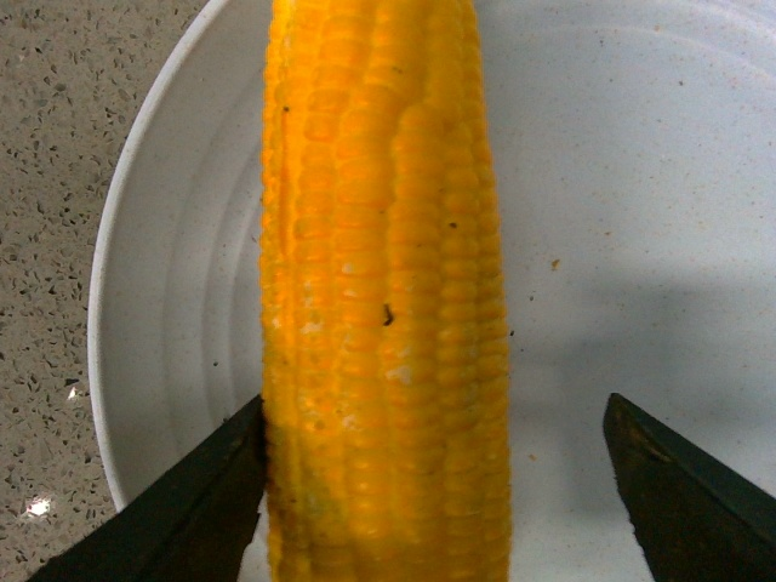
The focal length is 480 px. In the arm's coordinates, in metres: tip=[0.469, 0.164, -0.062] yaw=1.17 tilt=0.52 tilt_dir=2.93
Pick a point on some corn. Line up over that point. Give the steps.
Corn: pixel (382, 303)
Going straight down, the gripper lands at: (426, 405)
Offset right in the picture ≈ -0.007 m
Offset up in the picture ≈ 0.022 m
Picture right, in the arm's axes = (cos(yaw), sin(yaw)) = (cos(1.17), sin(1.17)) = (0.390, 0.921)
Picture up, in the arm's axes = (-sin(yaw), cos(yaw)) = (-0.921, 0.390)
Move = offset right * picture right + offset up * picture up = -0.007 * (0.390, 0.921) + 0.022 * (-0.921, 0.390) = (-0.023, 0.002) m
New position = tip + move = (0.469, 0.164) + (-0.023, 0.002) = (0.446, 0.166) m
Length of the move = sqrt((-0.023)^2 + 0.002^2) = 0.023 m
Lined up before the move (within 0.02 m)? 0.023 >= 0.02, so no
